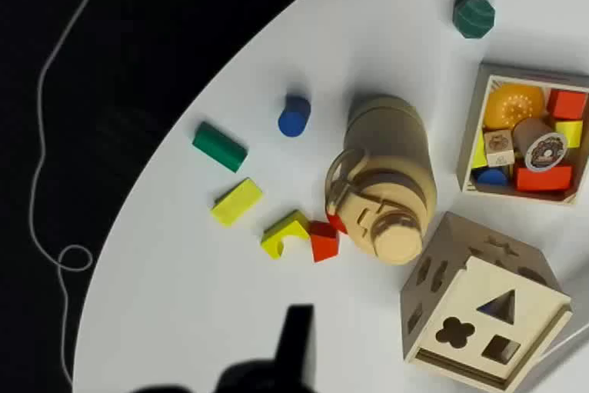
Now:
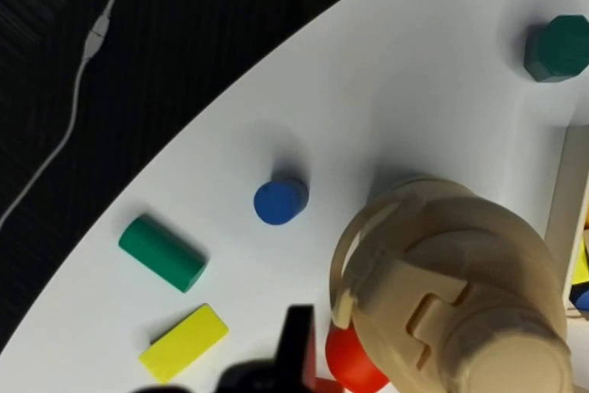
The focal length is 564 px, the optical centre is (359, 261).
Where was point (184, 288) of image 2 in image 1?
[234, 169]
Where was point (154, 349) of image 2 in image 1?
[219, 206]
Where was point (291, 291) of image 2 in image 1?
[303, 170]
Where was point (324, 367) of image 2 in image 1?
[325, 216]
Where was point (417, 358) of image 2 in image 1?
[362, 233]
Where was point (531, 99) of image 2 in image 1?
[456, 47]
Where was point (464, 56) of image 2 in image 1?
[412, 15]
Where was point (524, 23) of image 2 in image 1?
out of view
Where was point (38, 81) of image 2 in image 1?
out of view
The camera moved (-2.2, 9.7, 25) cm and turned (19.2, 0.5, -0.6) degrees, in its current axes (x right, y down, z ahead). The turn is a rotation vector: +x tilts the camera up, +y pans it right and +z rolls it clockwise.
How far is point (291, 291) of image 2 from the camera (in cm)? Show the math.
In image 1: (303, 170)
Lens distortion: small
Corrected for the turn = (303, 170) rotated by (-19.2, -0.5, 0.6) degrees = (298, 360)
Parallax in y = 360 − 291 = 69 px
Pixels from centre = 360 − 261 = 99 px
Depth = (focal length × move down − pixels from centre × move ahead) ÷ parallax = (564 × 9.7 − 99 × 25) ÷ 69 = (5470.8 − 2475) ÷ 69 = 2995.8 ÷ 69 = 43.4 cm
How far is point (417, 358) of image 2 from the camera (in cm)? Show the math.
In image 1: (362, 233)
Lens distortion: small
Corrected for the turn = (362, 233) rotated by (-19.2, -0.5, 0.6) degrees = (356, 427)
Parallax in y = 427 − 358 = 69 px
Pixels from centre = 427 − 261 = 166 px
Depth = (focal length × move down − pixels from centre × move ahead) ÷ parallax = (564 × 9.7 − 166 × 25) ÷ 69 = (5470.8 − 4150) ÷ 69 = 1320.8 ÷ 69 = 19.1 cm
